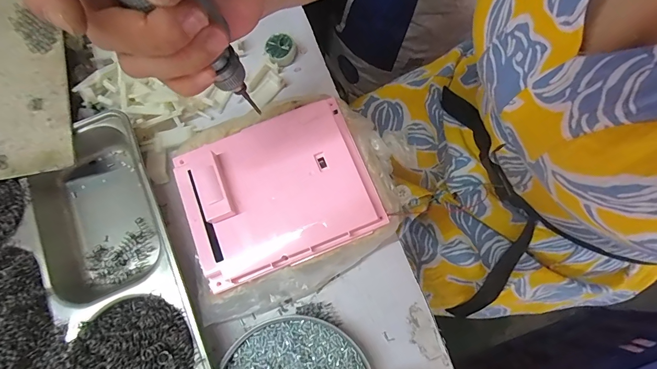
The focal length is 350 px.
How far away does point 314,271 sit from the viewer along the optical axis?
1.012ft

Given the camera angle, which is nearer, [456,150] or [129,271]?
[129,271]

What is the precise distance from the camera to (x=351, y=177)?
31.0 cm

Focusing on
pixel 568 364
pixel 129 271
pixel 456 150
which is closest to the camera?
pixel 129 271

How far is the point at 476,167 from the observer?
0.40m

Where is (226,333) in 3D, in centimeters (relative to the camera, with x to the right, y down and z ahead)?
(-9.3, 13.5, 32.2)

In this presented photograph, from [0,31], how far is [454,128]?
1.583 feet

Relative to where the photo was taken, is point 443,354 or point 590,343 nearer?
point 443,354

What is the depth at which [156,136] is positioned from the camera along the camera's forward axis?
0.36m

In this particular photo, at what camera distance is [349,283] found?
334 mm

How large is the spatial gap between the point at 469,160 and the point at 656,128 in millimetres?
221

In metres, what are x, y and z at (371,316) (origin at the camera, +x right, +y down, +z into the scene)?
(0.040, 0.122, 0.326)

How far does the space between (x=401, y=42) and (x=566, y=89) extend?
55.4 cm

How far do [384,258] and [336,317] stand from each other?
7.0 cm

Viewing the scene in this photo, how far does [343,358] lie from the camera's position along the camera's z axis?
301 millimetres

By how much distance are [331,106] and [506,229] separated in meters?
0.23

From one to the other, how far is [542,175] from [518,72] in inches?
3.02

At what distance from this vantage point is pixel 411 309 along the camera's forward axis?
1.072 feet

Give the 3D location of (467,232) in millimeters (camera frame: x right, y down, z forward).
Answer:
(164, 57, 416)

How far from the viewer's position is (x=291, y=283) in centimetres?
30.9

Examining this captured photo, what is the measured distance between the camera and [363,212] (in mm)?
301

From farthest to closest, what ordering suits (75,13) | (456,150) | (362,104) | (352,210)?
(362,104)
(456,150)
(352,210)
(75,13)

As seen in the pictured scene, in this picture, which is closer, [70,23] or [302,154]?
[70,23]
